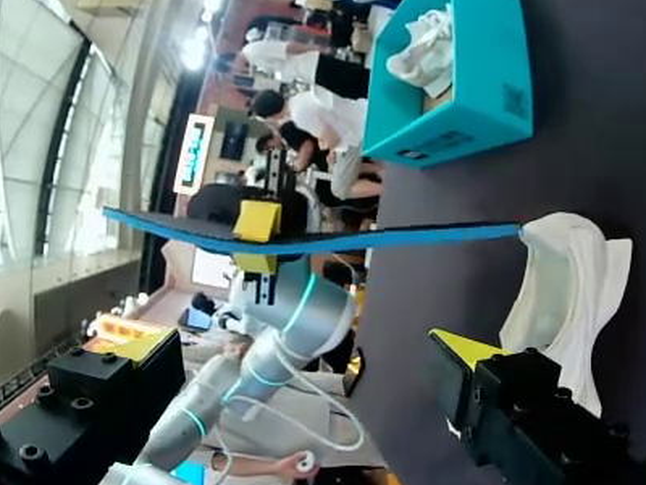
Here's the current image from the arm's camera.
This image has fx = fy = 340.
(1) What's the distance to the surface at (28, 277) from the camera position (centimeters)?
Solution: 392.2
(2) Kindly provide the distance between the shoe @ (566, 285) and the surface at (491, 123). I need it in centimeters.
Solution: 23.3
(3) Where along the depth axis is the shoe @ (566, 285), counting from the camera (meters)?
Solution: 0.252
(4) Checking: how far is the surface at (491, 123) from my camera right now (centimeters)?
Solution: 38.3
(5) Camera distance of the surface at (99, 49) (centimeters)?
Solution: 457.1
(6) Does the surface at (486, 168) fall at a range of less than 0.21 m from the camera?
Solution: Nope
